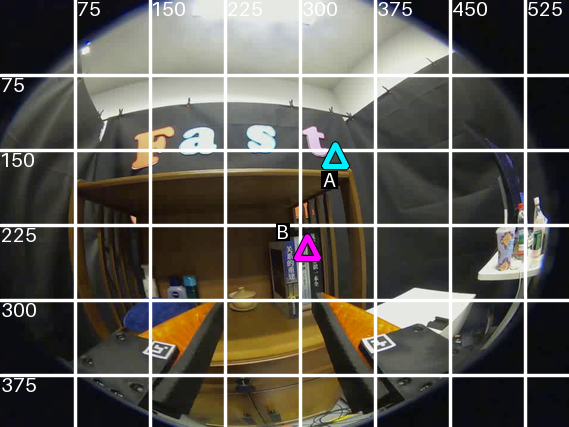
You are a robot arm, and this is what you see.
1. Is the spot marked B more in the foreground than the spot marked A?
Yes
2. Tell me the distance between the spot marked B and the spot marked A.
Roughly 137.2cm
